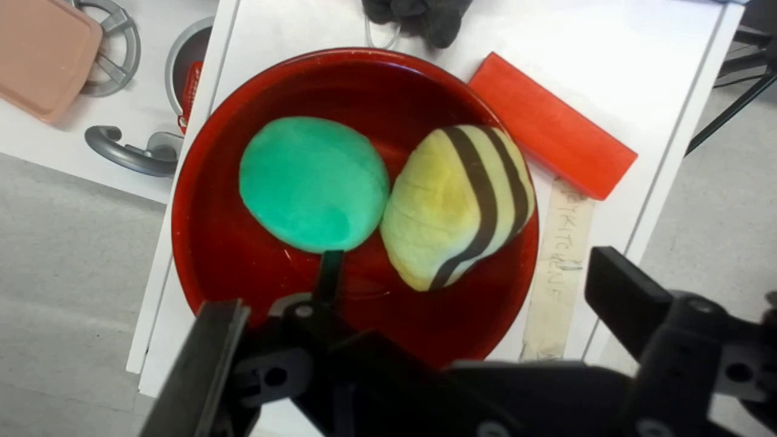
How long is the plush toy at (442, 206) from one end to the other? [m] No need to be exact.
0.07 metres end to end.
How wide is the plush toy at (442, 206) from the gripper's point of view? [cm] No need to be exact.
Approximately 5 centimetres.
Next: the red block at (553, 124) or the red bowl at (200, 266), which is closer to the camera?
The red bowl is closer to the camera.
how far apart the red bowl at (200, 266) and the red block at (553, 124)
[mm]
I get 181 millimetres.
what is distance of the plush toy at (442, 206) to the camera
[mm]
Looks like 164 millimetres.
